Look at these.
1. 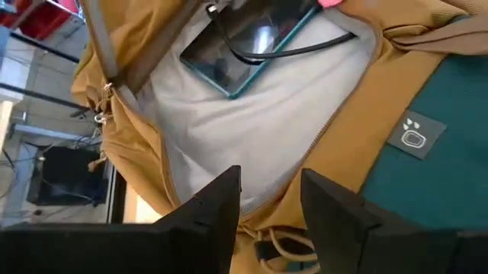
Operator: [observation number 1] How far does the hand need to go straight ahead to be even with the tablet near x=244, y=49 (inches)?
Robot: 7.4 in.
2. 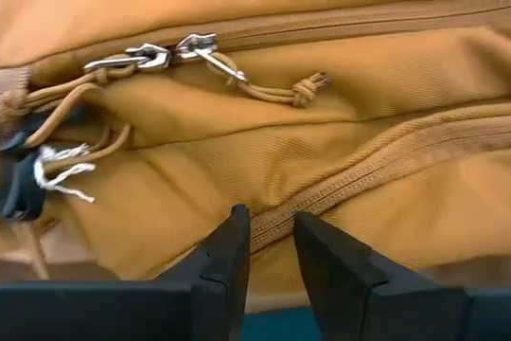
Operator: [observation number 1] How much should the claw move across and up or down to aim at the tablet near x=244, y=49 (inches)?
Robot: Left by 0.5 in, then up by 2.2 in.
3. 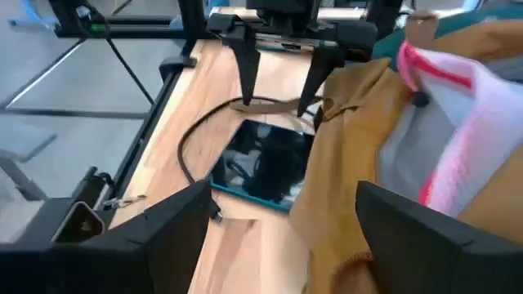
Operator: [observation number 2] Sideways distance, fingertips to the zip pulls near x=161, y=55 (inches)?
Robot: Left by 1.5 in.
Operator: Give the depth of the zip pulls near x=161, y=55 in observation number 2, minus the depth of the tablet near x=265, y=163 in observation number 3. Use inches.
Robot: -7.2 in.
